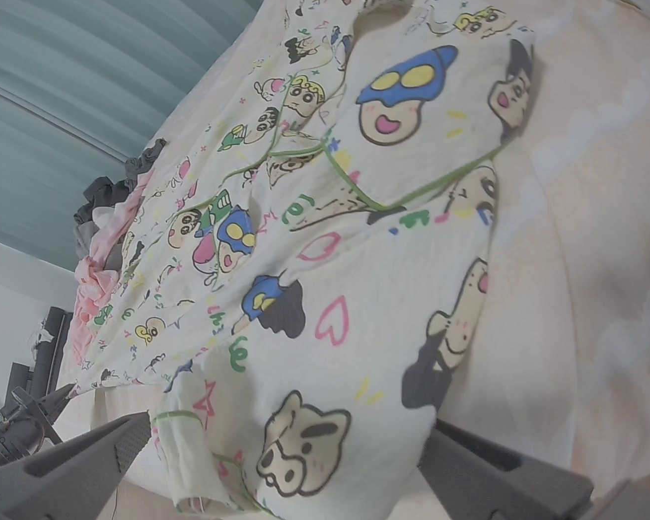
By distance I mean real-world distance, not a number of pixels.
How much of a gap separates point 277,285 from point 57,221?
252.0 cm

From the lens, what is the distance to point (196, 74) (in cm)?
116.2

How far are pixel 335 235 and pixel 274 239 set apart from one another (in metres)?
0.04

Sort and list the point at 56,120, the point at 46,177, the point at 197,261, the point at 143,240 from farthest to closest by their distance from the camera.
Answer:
the point at 46,177 > the point at 56,120 > the point at 143,240 > the point at 197,261

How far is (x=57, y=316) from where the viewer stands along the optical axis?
1563 mm

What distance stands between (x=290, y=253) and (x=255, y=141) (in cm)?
16.9

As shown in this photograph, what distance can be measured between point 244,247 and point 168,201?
0.926ft

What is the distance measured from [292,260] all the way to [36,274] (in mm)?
3015

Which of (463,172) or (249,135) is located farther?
(249,135)

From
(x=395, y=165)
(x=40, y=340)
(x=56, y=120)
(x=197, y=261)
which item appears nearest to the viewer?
(x=395, y=165)

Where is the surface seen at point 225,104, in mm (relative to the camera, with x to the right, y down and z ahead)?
(-171, -295, 418)

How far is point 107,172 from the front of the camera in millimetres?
1336

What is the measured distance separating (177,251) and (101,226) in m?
0.44

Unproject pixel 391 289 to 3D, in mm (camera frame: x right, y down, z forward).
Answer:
(26, 11, 99)

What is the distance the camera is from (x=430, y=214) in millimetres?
98

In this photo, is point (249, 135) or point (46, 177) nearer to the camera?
point (249, 135)

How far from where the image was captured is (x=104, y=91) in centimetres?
98.8

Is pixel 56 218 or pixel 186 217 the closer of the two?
pixel 186 217

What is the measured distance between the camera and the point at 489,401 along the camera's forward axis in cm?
7.6

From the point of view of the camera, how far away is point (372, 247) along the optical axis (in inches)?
4.28

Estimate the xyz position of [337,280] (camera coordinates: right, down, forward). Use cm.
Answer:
(0.6, 0.9, 11.4)

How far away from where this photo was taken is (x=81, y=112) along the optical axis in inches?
39.23

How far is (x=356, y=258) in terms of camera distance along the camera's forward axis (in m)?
0.11
